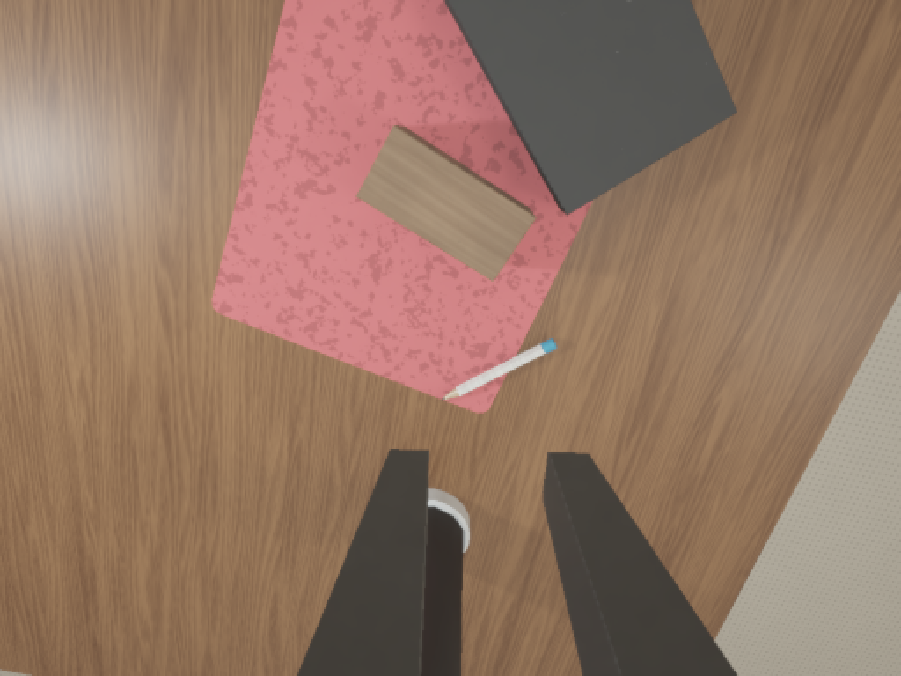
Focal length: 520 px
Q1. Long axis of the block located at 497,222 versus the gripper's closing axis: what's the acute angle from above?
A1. Roughly 30 degrees.

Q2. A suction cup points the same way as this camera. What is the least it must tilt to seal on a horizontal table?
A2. Roughly 21 degrees.

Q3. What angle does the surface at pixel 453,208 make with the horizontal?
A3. Roughly 0 degrees.

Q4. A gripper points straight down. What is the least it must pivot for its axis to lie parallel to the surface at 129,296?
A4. Roughly 90 degrees.

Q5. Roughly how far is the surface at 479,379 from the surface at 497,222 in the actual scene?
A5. Roughly 15.7cm.

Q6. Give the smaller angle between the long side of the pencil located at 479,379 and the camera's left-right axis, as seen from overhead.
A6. Roughly 30 degrees.

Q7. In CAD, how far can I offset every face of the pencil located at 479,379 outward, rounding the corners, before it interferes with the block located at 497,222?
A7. Roughly 8.4cm.

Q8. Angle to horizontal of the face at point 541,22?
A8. Roughly 0 degrees.

